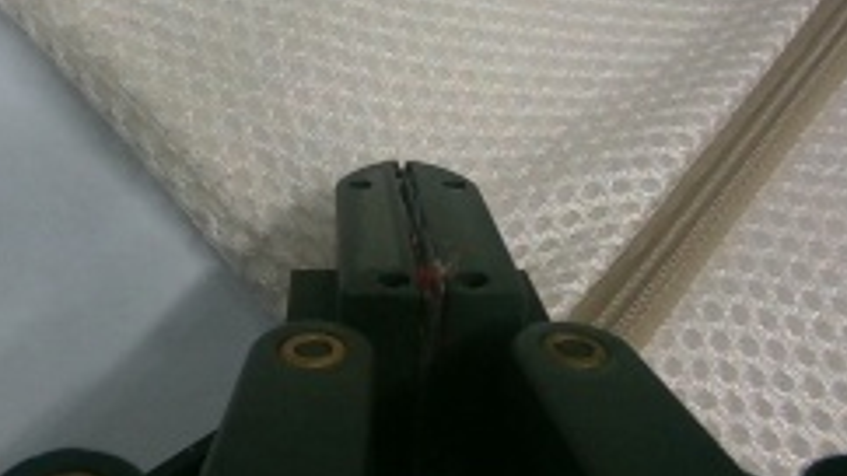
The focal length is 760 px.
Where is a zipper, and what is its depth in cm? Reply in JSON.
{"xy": [635, 292], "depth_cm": 10.5}
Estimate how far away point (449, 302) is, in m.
0.075
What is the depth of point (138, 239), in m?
0.109
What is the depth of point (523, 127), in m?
0.128
